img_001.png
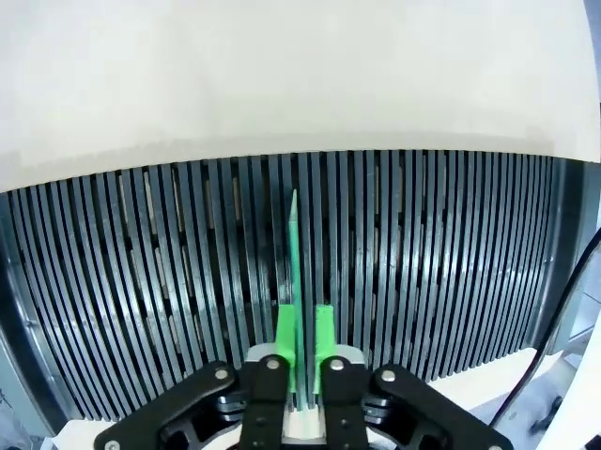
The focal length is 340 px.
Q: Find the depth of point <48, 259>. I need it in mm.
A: 163
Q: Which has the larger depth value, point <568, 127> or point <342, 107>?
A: point <568, 127>
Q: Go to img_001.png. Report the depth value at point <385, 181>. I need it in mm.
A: 190
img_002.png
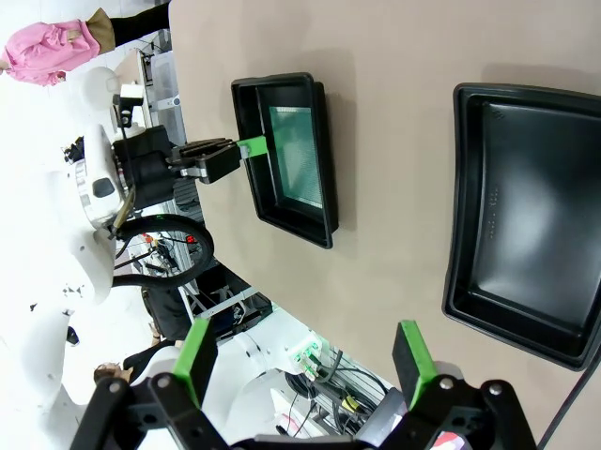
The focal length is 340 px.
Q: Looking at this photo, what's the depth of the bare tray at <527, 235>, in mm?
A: 215
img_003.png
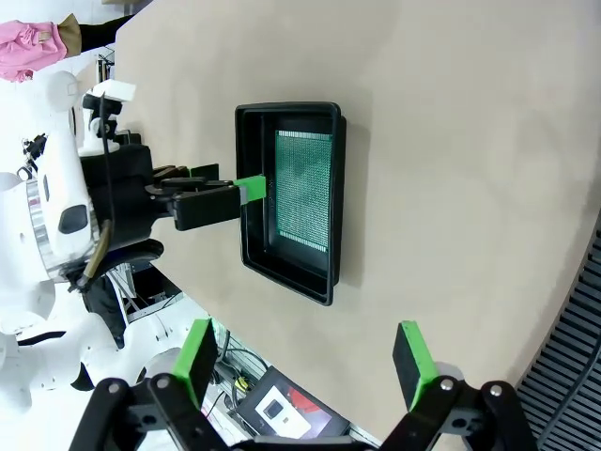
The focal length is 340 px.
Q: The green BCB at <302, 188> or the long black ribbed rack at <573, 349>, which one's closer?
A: long black ribbed rack
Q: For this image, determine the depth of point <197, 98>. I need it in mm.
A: 445
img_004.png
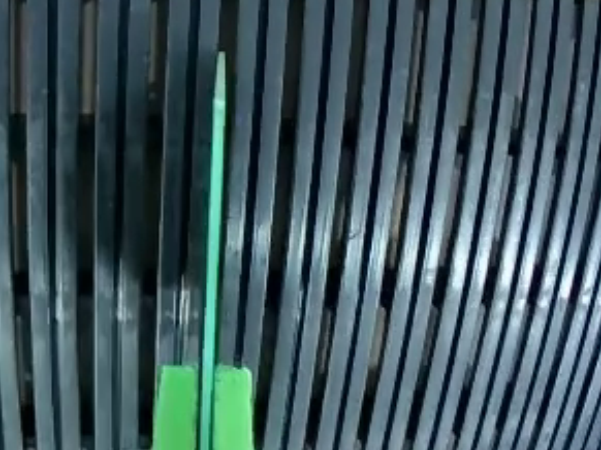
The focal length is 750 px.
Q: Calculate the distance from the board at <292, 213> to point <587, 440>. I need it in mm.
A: 144
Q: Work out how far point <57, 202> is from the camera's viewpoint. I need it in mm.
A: 169
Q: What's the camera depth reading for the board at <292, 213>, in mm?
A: 185
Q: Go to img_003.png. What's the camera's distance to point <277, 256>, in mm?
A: 402
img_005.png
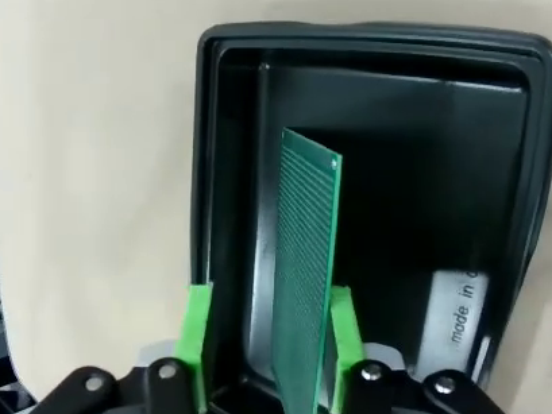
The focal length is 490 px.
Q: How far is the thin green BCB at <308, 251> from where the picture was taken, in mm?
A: 158
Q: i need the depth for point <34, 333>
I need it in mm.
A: 438
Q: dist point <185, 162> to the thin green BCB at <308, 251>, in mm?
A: 117
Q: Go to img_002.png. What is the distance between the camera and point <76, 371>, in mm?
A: 2420
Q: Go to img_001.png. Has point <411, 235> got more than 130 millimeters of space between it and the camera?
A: Yes.
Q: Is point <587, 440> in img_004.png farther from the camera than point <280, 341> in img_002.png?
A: No.
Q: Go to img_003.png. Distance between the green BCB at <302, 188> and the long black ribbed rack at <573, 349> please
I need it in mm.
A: 291
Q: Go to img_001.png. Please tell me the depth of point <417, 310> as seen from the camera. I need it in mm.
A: 221
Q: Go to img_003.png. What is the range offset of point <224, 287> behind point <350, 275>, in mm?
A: 201
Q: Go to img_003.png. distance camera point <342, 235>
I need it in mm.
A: 326
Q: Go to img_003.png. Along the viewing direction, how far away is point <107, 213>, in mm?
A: 242
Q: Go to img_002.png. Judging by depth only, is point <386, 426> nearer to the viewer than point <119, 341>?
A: Yes.
